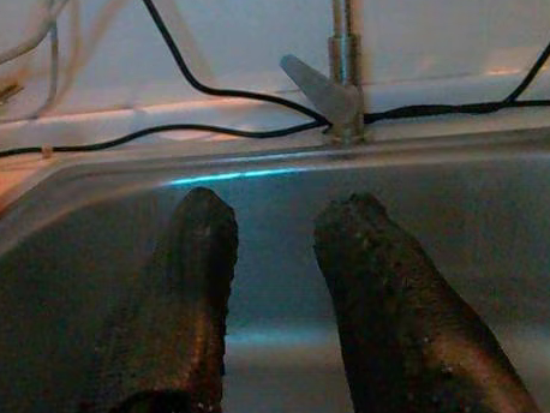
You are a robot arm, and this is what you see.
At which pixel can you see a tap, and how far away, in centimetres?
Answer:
(x=339, y=36), 38.4 cm
